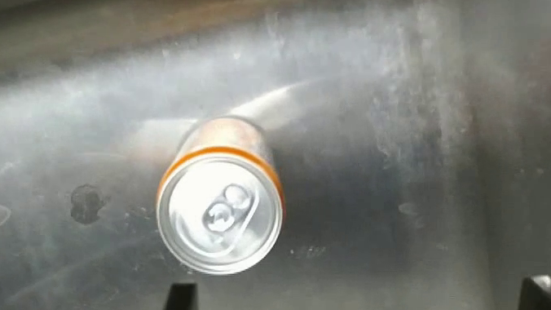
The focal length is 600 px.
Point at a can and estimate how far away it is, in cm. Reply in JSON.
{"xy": [220, 191], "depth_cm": 24.8}
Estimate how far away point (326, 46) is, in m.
0.324
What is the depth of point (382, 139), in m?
0.339
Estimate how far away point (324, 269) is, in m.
0.365
